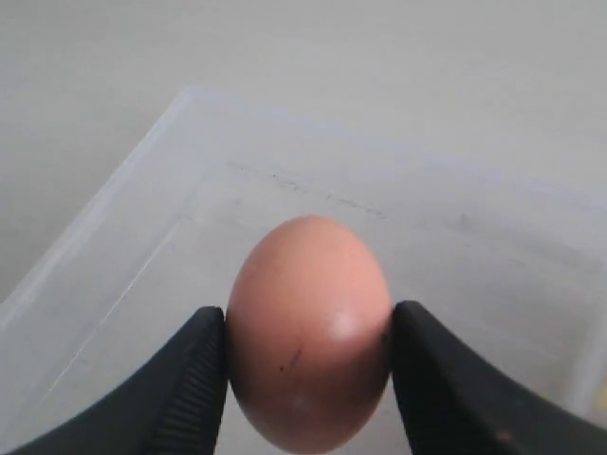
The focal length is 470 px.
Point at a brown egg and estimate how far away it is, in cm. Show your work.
Location: (310, 307)
Edges: (228, 331), (387, 338)
Size in pixels = √((387 - 228)² + (338 - 331)²) = 159 px
True size ≈ 3.7 cm
Depth = focal length · true size / size in pixels = 470 · 3.7 / 159 = 10.9 cm
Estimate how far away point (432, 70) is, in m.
0.319
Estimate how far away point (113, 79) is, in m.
0.395
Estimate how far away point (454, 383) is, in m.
0.080
